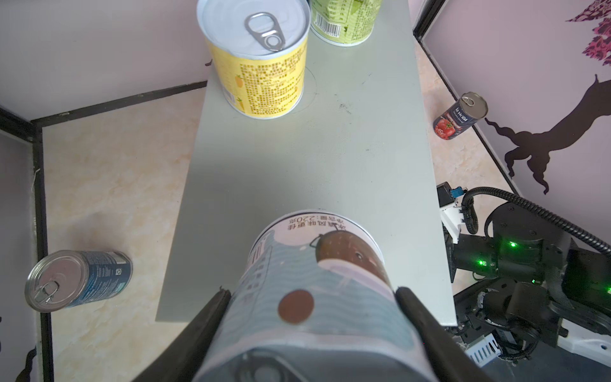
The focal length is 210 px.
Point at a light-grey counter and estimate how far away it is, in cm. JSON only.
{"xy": [314, 149], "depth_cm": 18.6}
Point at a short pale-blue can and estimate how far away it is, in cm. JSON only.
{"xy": [317, 264], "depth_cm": 7.1}
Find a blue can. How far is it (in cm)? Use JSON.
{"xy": [79, 281], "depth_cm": 34.4}
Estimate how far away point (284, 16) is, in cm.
14.9
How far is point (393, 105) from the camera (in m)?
0.21
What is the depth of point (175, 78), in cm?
58.9
